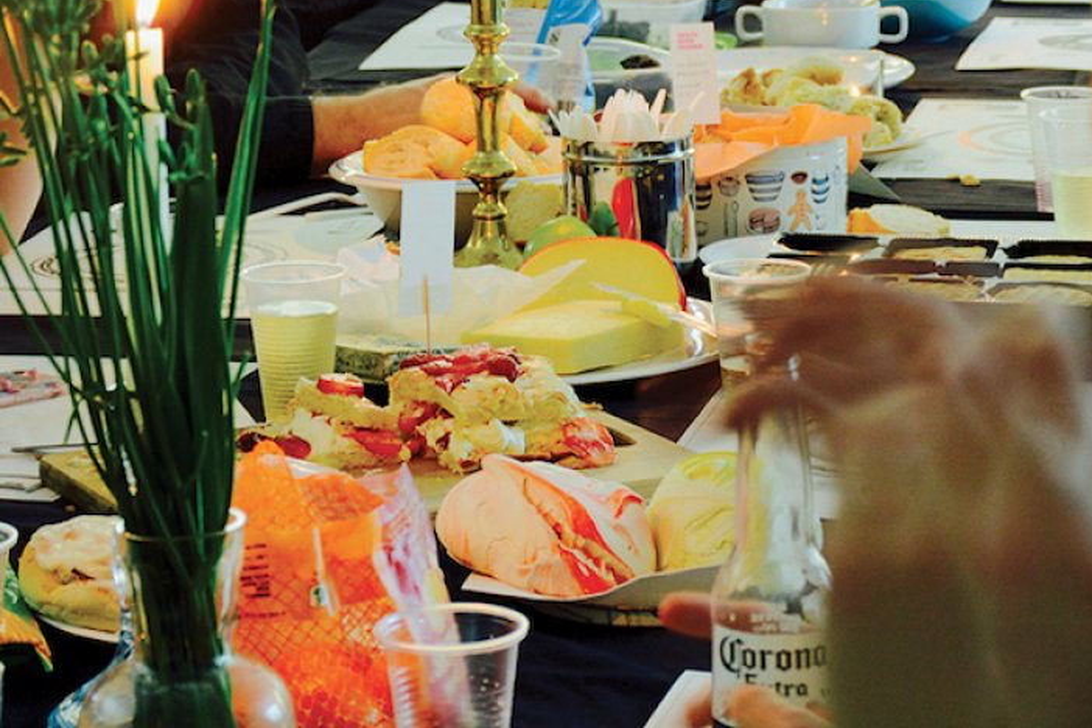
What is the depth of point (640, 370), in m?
3.51
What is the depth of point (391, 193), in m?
3.86
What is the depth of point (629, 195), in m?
3.70
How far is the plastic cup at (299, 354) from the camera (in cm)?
346.6
